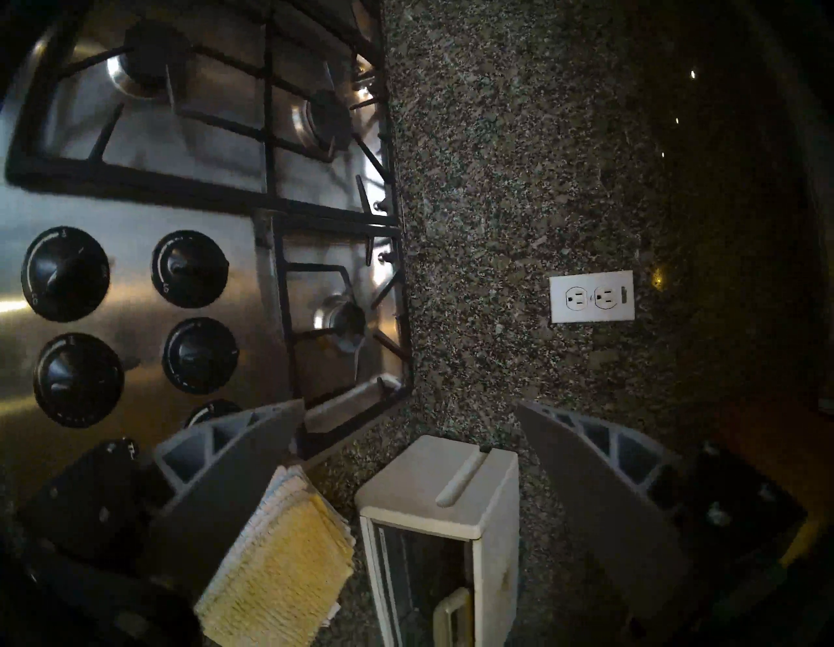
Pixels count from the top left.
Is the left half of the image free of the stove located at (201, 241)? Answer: no
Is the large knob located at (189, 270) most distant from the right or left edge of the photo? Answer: right
